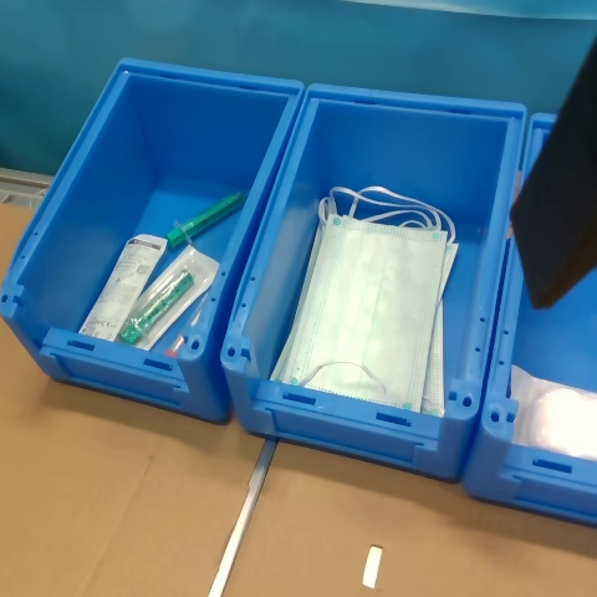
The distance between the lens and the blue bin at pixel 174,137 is 65.9 centimeters.
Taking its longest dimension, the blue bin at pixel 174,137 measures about 26.0 centimeters.
